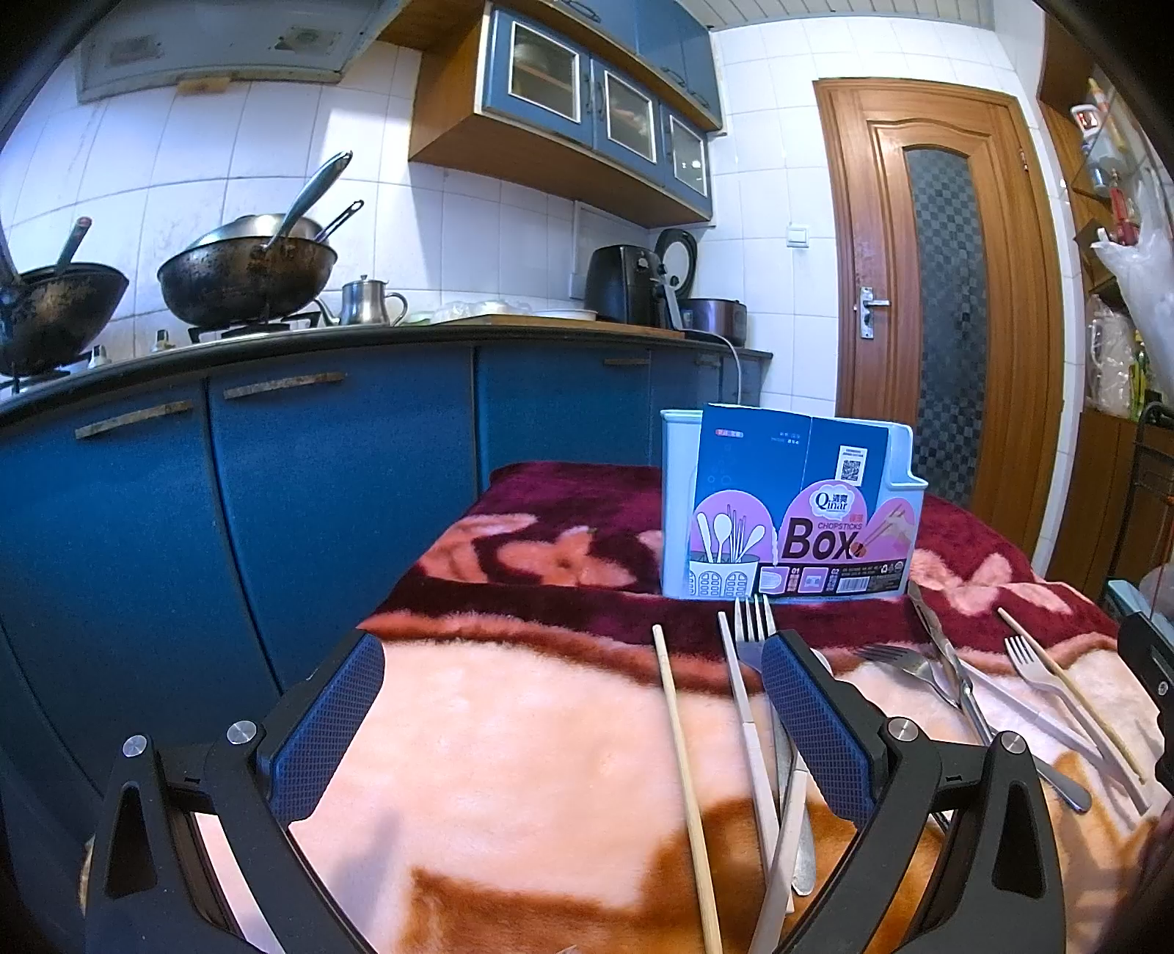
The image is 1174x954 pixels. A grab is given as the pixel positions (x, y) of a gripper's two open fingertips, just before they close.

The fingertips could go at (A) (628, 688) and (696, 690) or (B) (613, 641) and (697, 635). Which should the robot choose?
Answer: B

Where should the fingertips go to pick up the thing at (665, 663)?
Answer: [[630, 650], [691, 652]]

